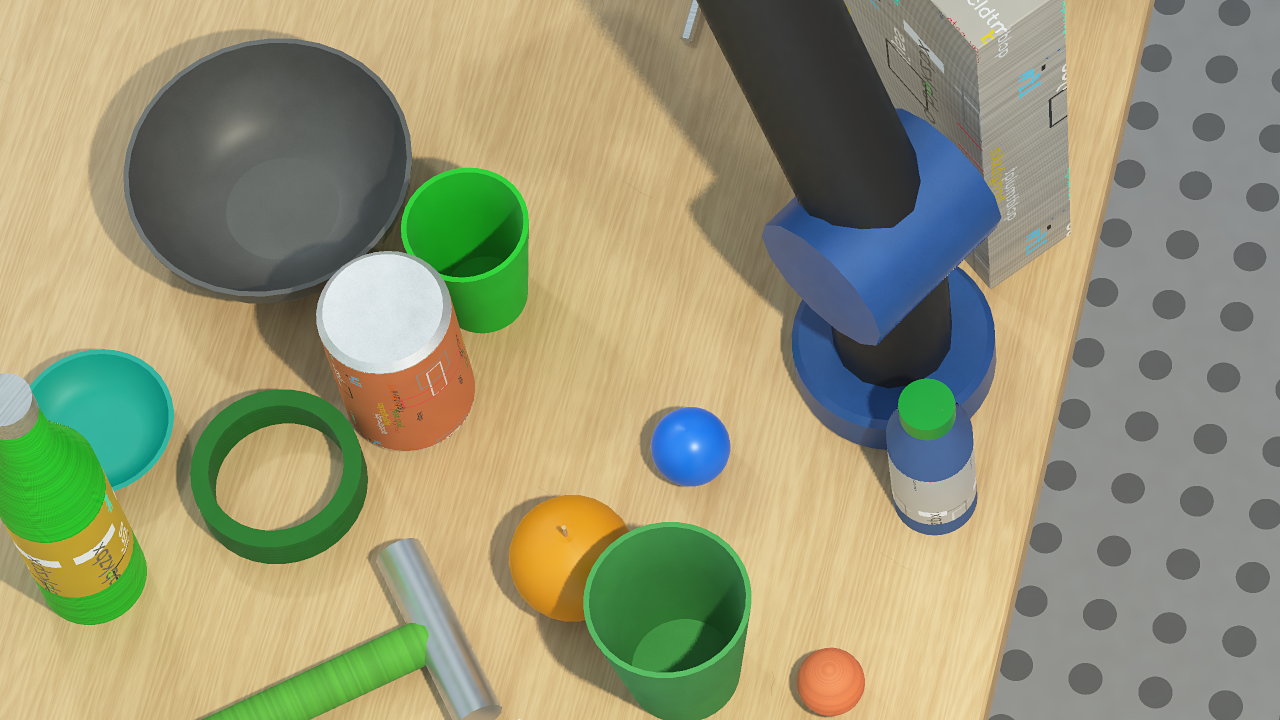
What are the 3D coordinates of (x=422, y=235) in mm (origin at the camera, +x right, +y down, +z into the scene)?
(-121, -69, 2584)

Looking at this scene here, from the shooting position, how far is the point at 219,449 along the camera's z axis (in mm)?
2588

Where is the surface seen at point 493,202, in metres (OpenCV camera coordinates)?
(-0.082, -0.088, 2.586)

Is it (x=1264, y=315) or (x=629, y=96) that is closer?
(x=629, y=96)

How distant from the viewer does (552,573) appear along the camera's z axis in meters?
2.49

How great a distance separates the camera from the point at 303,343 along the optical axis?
2.63m

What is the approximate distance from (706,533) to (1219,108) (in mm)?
1348

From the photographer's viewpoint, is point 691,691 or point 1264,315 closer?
point 691,691

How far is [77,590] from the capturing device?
2520mm

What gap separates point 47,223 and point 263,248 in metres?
0.13

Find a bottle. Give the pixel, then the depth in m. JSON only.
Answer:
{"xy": [64, 514], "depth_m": 2.439}

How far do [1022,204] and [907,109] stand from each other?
82 mm

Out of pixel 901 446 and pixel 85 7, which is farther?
pixel 85 7

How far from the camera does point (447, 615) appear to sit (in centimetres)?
252.1

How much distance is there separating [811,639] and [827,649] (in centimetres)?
3.7

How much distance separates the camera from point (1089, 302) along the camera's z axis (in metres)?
3.63

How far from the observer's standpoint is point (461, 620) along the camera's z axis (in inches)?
100.18

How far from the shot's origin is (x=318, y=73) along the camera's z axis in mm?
2662
